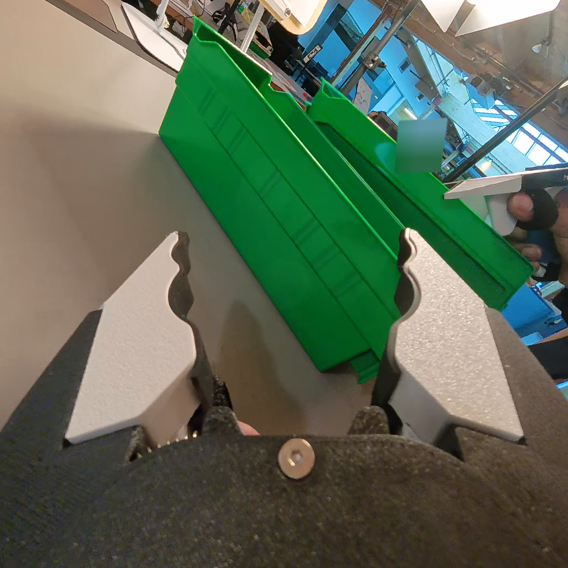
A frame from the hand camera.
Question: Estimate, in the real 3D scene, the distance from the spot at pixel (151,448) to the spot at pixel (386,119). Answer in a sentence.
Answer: Taking depth into account, the spot at pixel (151,448) and the spot at pixel (386,119) are 223.8 centimeters apart.

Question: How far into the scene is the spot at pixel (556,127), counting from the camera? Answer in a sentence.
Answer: The spot at pixel (556,127) sits 451.5 centimeters from the camera.

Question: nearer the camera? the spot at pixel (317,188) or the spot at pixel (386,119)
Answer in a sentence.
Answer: From the camera's viewpoint, the closer of the spot at pixel (317,188) and the spot at pixel (386,119) is the spot at pixel (317,188).

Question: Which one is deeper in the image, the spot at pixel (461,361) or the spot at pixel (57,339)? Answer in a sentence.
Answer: Comparing how far the spot at pixel (57,339) and the spot at pixel (461,361) are from the camera, the farther is the spot at pixel (57,339).

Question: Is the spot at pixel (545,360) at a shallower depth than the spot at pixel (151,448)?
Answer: no

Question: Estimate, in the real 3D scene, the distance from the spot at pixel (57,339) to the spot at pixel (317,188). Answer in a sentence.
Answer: distance from the spot at pixel (57,339) to the spot at pixel (317,188) is roughly 15.6 centimeters

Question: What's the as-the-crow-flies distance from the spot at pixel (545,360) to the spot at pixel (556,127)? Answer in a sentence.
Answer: distance from the spot at pixel (545,360) to the spot at pixel (556,127) is roughly 566.4 centimeters

